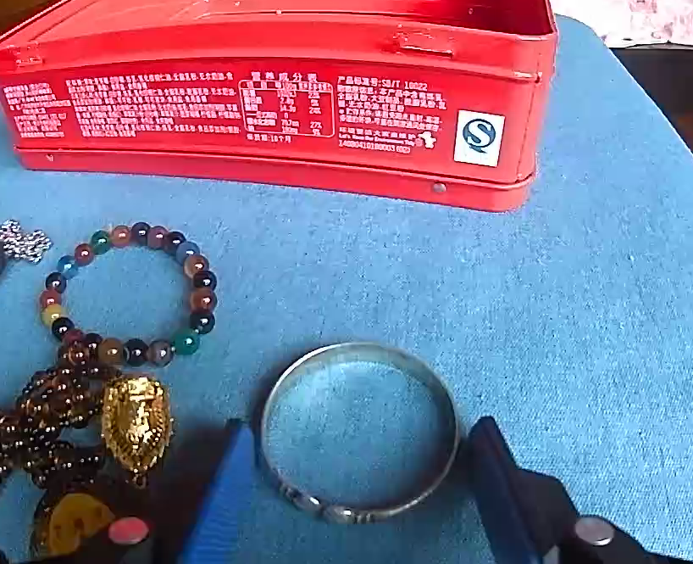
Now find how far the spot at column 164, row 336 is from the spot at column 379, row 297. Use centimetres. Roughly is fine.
7 centimetres.

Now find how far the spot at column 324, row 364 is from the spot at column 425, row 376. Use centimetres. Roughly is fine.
3 centimetres.

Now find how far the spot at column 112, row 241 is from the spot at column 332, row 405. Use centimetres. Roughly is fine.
10 centimetres.

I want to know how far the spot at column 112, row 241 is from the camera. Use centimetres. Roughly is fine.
18 centimetres.

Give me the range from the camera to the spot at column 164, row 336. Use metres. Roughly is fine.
0.15 metres.

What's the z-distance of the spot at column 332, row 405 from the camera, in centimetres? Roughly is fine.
13 centimetres.

